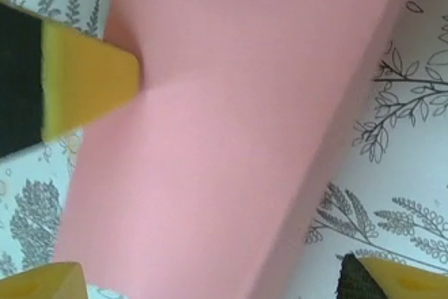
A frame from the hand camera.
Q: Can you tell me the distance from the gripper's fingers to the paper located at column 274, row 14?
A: approx 84mm
